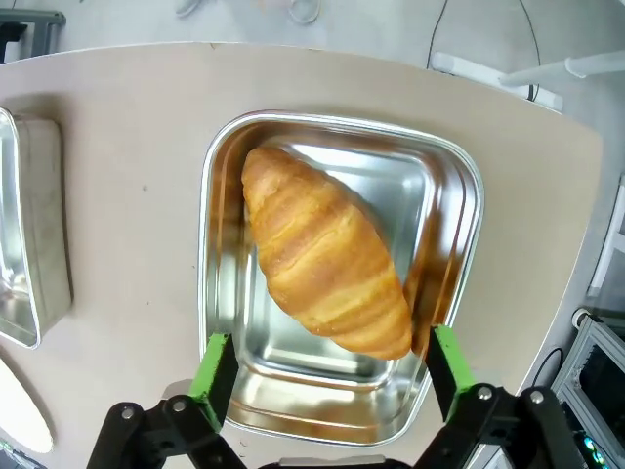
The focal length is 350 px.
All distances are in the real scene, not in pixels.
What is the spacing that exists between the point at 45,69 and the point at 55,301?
18.2cm

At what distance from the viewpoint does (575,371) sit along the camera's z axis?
104.9 centimetres

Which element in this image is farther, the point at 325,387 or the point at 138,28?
the point at 138,28

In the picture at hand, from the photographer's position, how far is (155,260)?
0.756 feet

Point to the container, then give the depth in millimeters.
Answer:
(210,205), 161 millimeters

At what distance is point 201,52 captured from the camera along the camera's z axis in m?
0.186

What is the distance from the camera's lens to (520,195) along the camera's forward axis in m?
0.195

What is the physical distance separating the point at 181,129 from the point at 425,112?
5.80 inches

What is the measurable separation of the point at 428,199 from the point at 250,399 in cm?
17.2

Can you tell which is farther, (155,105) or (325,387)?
(325,387)

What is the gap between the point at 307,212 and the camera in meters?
0.173

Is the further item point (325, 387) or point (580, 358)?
point (580, 358)

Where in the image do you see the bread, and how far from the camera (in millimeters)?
(327,252), 172 millimeters

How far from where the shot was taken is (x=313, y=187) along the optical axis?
17.6 cm

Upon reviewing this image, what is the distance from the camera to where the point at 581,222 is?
0.195 metres

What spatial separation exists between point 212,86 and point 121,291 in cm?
16.5

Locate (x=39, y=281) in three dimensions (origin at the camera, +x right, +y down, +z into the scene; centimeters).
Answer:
(-19.5, 2.9, 19.7)

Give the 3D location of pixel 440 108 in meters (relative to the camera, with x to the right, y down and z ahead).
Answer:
(0.074, -0.077, 0.185)

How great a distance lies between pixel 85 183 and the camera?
21.8cm
